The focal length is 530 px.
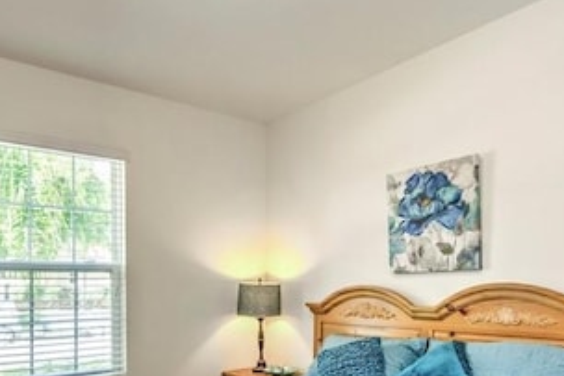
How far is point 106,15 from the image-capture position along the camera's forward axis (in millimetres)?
2963

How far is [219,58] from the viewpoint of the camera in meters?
3.47

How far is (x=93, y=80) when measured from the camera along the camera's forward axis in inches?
150

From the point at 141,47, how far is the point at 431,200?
1.97 metres

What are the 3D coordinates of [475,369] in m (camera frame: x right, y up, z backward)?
(0.97, -0.91, -2.51)

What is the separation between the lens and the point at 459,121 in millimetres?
3146

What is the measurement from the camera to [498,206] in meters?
2.88

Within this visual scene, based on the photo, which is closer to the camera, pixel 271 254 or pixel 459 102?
pixel 459 102

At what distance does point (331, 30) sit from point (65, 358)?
2664 mm

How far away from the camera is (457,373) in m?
2.42

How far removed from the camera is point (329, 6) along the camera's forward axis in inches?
113

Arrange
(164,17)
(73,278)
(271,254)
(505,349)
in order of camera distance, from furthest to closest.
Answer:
1. (271,254)
2. (73,278)
3. (164,17)
4. (505,349)

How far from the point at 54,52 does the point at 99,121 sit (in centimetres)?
57

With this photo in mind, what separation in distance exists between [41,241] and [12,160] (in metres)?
0.54

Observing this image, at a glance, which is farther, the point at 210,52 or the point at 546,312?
the point at 210,52

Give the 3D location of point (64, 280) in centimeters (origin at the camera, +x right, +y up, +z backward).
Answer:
(-145, -64, -351)

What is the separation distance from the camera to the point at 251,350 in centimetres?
434

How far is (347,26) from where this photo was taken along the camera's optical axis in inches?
121

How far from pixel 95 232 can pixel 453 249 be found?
2.39 m

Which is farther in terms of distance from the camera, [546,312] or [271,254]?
[271,254]

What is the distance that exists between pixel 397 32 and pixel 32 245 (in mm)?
2616

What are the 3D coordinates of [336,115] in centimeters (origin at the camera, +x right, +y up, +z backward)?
(42, 52, -404)

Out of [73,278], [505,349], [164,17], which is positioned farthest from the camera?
[73,278]
